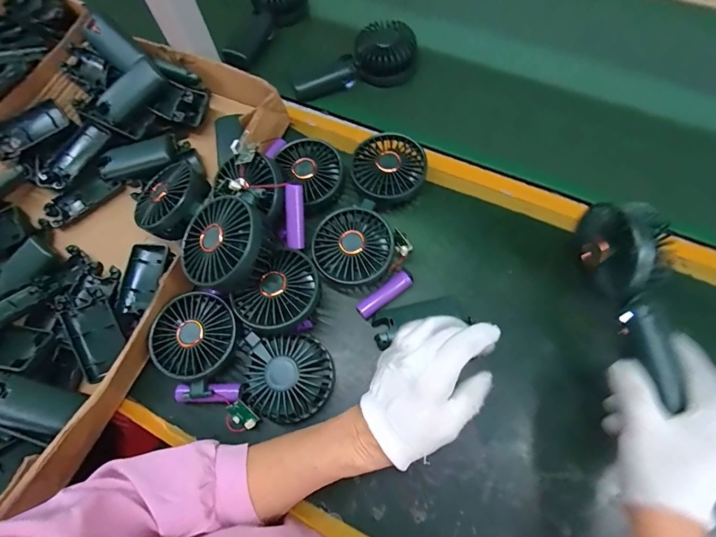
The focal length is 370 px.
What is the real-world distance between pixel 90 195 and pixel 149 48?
20.6cm

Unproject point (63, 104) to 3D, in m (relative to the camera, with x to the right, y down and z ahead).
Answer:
(-0.395, -0.221, 0.503)

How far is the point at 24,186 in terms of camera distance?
18.57 inches

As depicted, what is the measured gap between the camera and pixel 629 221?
304mm

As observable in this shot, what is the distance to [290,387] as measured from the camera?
350 millimetres

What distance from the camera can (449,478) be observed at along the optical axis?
0.352m

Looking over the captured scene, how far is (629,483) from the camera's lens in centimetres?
26.9

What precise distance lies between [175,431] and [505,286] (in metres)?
0.384

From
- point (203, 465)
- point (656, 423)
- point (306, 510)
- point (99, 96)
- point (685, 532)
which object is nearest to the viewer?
point (685, 532)

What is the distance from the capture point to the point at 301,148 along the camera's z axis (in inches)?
17.59

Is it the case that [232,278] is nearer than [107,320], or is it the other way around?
[232,278]

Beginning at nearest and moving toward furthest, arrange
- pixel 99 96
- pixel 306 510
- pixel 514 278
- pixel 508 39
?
pixel 306 510 < pixel 514 278 < pixel 99 96 < pixel 508 39

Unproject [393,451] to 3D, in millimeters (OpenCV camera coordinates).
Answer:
(28, 143, 292)

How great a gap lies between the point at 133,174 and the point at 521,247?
479mm

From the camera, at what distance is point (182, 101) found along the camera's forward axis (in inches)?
18.45

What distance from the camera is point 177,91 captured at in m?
0.473

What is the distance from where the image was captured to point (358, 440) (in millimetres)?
301

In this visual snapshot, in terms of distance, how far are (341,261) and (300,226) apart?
2.21 inches

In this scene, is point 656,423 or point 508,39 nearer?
point 656,423

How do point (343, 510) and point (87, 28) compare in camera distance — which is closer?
point (343, 510)

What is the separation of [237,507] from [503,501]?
0.778 ft

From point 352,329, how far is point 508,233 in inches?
8.37

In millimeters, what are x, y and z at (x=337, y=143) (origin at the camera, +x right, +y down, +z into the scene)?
(-28, -167, 501)
